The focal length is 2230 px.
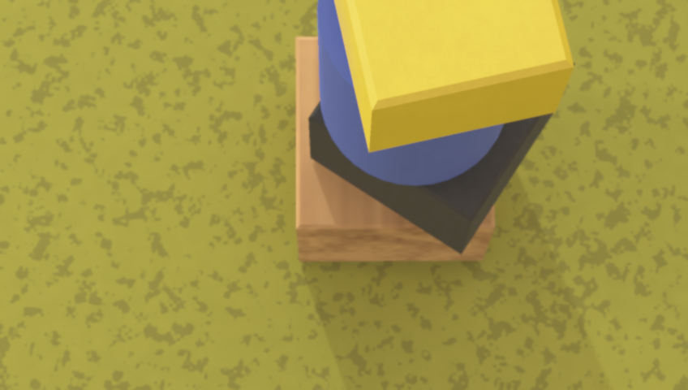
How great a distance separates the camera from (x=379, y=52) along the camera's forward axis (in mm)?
389

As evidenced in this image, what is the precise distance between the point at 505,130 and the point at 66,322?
0.467 feet

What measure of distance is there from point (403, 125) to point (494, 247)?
0.176 metres

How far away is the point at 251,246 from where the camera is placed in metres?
0.576

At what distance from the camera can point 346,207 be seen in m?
0.530

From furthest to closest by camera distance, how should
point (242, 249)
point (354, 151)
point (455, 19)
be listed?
1. point (242, 249)
2. point (354, 151)
3. point (455, 19)

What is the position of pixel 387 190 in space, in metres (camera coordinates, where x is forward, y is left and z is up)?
(0.511, -0.010, 0.001)

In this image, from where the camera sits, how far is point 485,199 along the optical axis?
0.488m

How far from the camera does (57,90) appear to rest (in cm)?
58.4

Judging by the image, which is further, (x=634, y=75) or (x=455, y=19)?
(x=634, y=75)

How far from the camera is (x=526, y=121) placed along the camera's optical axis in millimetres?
491

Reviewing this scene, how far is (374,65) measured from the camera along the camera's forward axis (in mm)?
388

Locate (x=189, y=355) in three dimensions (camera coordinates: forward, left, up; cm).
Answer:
(57.1, 4.0, -4.1)

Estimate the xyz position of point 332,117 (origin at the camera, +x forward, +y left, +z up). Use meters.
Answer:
(0.470, 0.002, 0.016)

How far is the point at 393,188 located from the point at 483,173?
26mm

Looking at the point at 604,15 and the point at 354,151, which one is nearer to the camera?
the point at 354,151

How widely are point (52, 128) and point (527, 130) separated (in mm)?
148

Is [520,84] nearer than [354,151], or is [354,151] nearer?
[520,84]

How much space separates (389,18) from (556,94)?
0.038m

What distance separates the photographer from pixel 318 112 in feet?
1.611

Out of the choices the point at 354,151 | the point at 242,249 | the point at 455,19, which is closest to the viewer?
the point at 455,19

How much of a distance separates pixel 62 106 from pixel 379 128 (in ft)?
0.649

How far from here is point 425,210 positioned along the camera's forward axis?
50.5 centimetres
